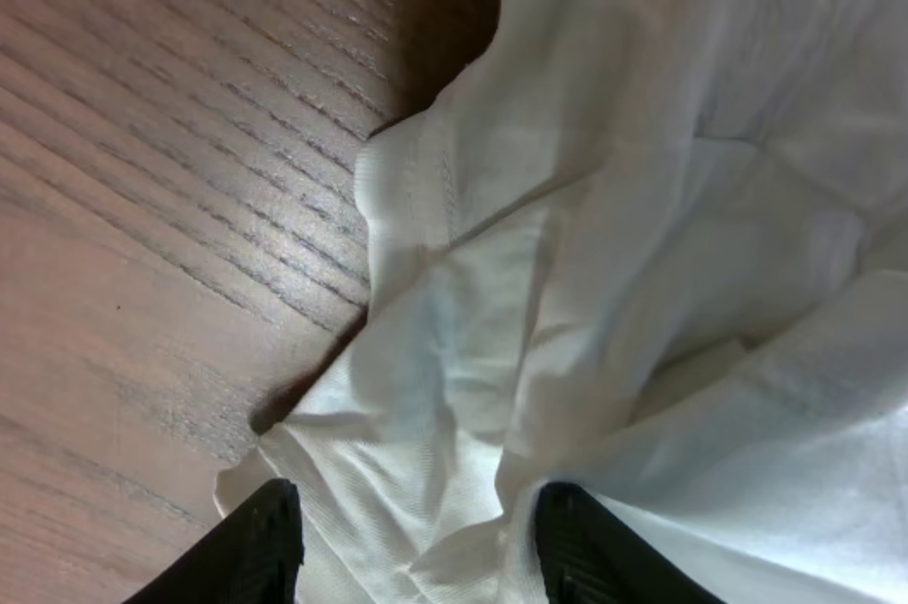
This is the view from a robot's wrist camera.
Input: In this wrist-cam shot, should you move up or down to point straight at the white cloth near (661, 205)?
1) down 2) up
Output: 2)
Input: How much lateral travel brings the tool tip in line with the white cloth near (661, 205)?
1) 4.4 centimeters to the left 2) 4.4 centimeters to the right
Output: 2)
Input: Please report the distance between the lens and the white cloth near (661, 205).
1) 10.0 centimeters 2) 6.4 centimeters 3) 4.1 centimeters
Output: 1)
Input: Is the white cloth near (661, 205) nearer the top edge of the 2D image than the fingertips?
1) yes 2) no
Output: 1)
